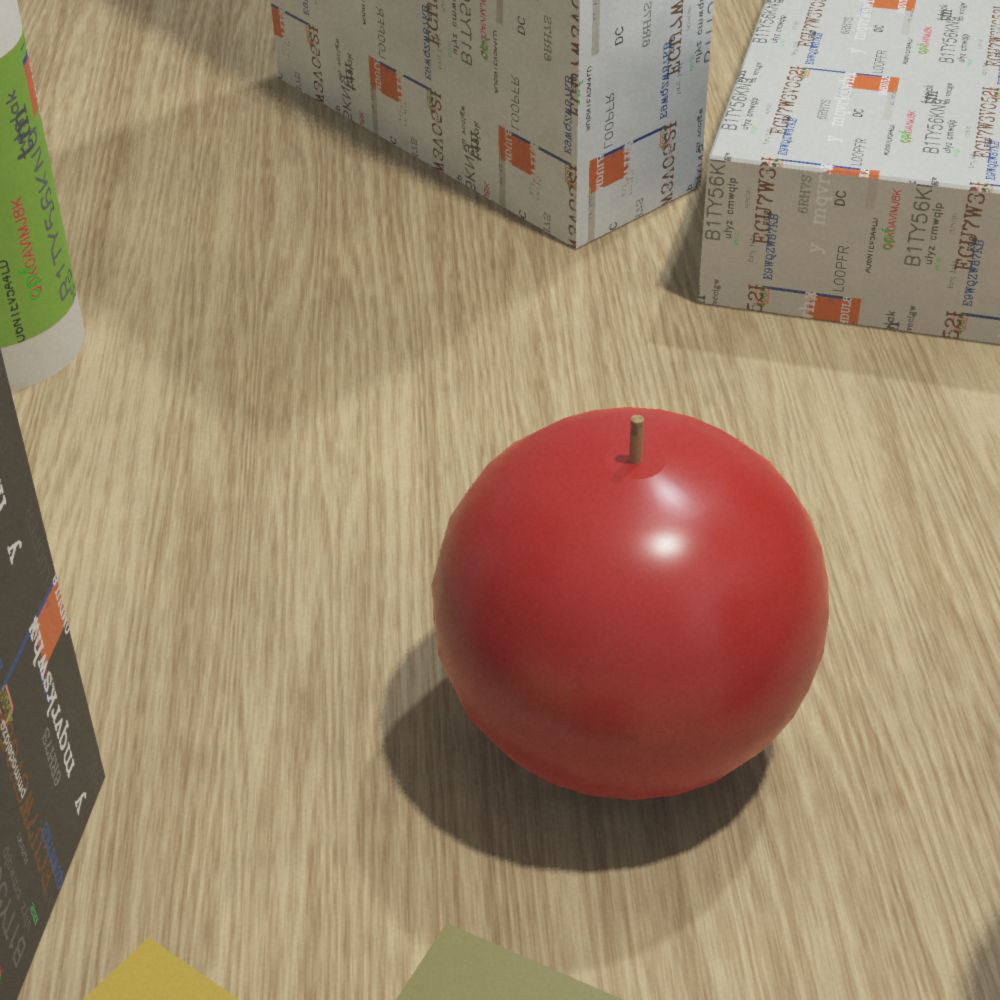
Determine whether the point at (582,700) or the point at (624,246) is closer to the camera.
I'd say the point at (582,700).
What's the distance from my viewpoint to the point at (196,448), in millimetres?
Somewhere near 467 millimeters.
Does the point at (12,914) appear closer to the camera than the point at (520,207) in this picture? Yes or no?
yes
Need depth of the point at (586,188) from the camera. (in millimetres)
Somewhere near 528 millimeters.
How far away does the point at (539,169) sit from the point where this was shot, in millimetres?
Close to 535 millimeters.
